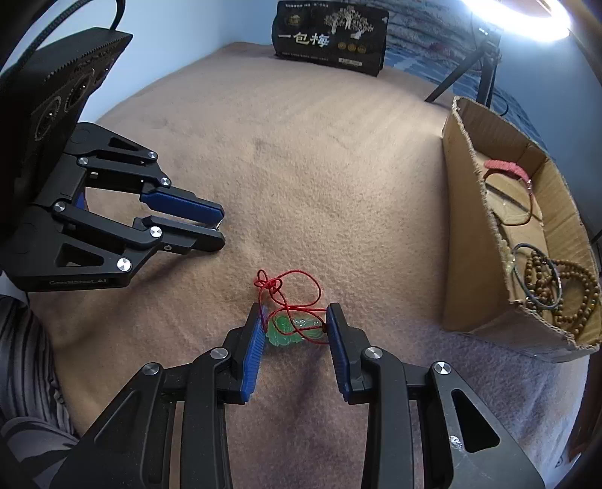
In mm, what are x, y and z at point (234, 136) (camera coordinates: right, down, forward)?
(-64, -118, 215)

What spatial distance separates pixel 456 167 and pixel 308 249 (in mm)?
140

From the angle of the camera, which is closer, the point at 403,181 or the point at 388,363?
the point at 388,363

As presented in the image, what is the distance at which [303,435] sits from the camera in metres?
0.094

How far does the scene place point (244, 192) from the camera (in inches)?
6.87

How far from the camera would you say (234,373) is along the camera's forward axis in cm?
7.2

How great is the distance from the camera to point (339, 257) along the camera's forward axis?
14.5 centimetres

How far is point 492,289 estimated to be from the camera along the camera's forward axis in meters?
0.074

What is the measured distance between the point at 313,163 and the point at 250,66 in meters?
0.354

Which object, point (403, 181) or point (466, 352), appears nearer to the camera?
point (466, 352)

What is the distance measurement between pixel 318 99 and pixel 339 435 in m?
0.342

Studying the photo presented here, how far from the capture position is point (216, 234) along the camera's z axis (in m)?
0.141

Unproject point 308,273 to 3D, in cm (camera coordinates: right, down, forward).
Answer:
(0.8, 1.4, 14.1)

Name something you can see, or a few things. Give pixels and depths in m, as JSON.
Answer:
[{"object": "green pendant", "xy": [292, 329], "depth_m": 0.120}]

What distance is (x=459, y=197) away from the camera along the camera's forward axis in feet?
0.446

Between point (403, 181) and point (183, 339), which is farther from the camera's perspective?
point (403, 181)

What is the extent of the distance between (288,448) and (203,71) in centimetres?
59.9

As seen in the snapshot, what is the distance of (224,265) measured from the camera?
0.473ft
